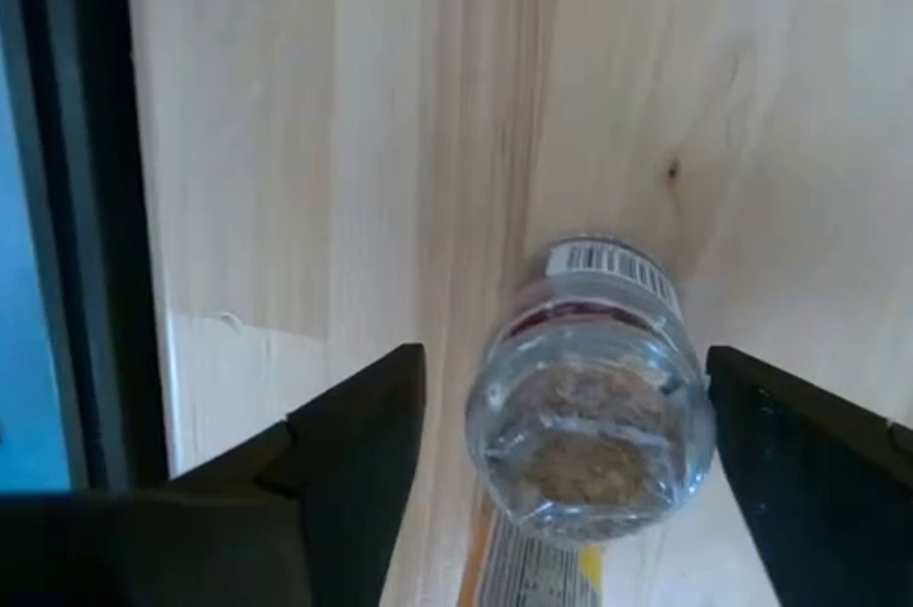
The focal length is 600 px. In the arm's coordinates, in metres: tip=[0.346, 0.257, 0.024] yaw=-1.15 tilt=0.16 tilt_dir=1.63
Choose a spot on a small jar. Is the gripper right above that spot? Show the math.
Small jar: at (589, 421)
Where the gripper would land: (573, 372)
Error right in the picture ≈ 0.003 m
Error up in the picture ≈ 0.002 m
Picture right, in the arm's axes = (cos(yaw), sin(yaw)) = (cos(-1.15), sin(-1.15)) = (0.408, -0.913)
Picture up, in the arm's axes = (-sin(yaw), cos(yaw)) = (0.913, 0.408)
Move = error right * picture right + error up * picture up = 0.003 * (0.408, -0.913) + 0.002 * (0.913, 0.408) = (0.003, -0.002) m
New position = tip + move = (0.346, 0.257) + (0.003, -0.002) = (0.349, 0.255) m
Distance to move = sqrt(0.003^2 + (-0.002)^2) = 0.004 m
Lined up (within 0.02 m)? 0.004 < 0.02, so yes
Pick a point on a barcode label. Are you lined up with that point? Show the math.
Barcode label: at (578, 256)
Where the gripper would land: (573, 372)
Error right in the picture ≈ -0.001 m
Error up in the picture ≈ 0.016 m
Picture right, in the arm's axes = (cos(yaw), sin(yaw)) = (cos(-1.15), sin(-1.15)) = (0.408, -0.913)
Picture up, in the arm's axes = (-sin(yaw), cos(yaw)) = (0.913, 0.408)
Move = error right * picture right + error up * picture up = -0.001 * (0.408, -0.913) + 0.016 * (0.913, 0.408) = (0.014, 0.007) m
New position = tip + move = (0.346, 0.257) + (0.014, 0.007) = (0.360, 0.264) m
Distance to move = sqrt(0.014^2 + 0.007^2) = 0.016 m
Lined up (within 0.02 m)? 0.016 < 0.02, so yes
